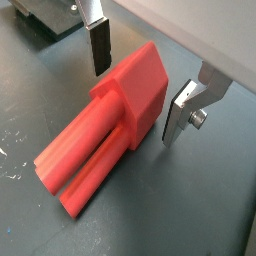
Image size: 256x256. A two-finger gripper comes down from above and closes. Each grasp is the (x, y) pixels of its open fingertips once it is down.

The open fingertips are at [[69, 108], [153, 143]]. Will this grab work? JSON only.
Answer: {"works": true}

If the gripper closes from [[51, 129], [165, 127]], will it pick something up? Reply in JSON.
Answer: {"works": true}

